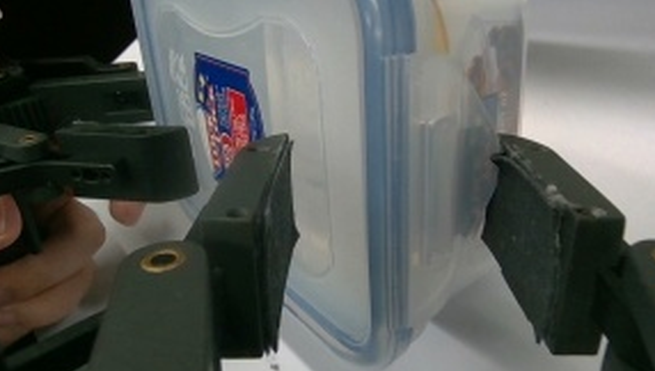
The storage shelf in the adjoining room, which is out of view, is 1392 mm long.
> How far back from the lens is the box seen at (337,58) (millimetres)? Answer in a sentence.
In camera coordinates, the box seen at (337,58) has a depth of 89 millimeters.
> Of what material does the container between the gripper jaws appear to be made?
Translucent plastic
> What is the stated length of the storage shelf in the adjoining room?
The storage shelf is stated to be 1392 mm long.
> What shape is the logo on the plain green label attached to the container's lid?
The label on the lid is not plain green; it is blue and red with printed lettering.
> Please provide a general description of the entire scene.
A translucent container with a lid is positioned between the two dark jaws of a gripper in the foreground. At the left, part of a person's hand is visible beside another dark gripper-like device. The surface behind the container is pale.
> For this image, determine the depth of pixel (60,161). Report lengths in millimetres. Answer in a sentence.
Pixel (60,161) has a depth from the camera of 151 millimeters.
